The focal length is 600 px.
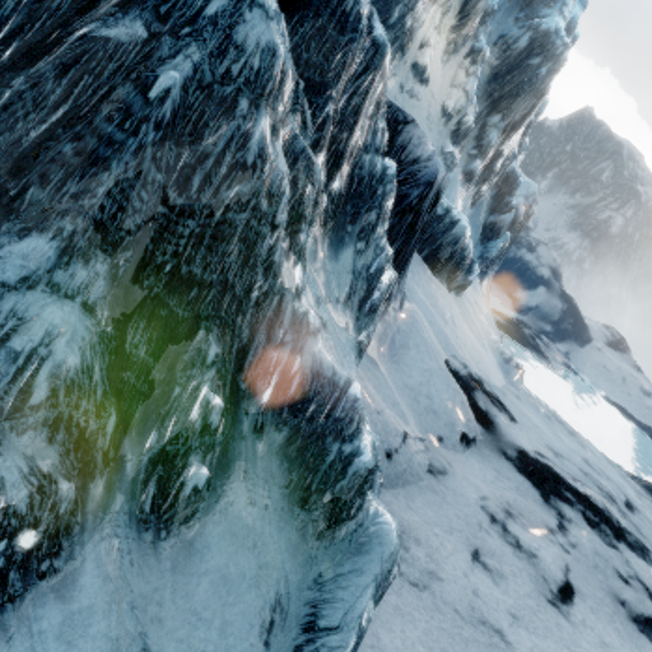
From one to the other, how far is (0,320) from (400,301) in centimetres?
847

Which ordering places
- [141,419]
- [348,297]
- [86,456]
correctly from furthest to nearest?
[348,297] > [141,419] > [86,456]

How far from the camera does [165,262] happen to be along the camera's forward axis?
116 inches

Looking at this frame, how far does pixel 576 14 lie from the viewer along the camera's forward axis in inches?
845

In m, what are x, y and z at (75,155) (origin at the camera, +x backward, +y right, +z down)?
(-2.63, -1.00, -0.70)

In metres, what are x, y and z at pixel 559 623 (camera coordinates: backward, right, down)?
(-6.62, 2.73, 3.46)

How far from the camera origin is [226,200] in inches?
119

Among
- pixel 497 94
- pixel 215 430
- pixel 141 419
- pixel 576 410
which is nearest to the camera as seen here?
pixel 141 419

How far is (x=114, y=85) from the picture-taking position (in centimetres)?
271

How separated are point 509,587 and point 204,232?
5.61 m

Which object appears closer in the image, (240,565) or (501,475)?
(240,565)

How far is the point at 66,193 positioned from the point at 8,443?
1027 millimetres

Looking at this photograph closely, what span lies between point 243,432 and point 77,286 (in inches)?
57.9

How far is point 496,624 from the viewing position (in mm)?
5840

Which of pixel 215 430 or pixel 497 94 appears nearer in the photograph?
pixel 215 430

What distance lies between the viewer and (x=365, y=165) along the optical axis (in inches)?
266

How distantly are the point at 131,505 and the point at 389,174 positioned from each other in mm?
5107

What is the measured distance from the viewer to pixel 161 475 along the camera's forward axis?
321cm

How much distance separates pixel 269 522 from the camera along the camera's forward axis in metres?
3.88

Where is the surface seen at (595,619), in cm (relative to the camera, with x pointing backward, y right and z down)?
(-725, 347, 377)

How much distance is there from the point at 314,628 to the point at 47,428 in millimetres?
2150

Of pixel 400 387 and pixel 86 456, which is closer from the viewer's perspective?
pixel 86 456

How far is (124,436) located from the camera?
120 inches
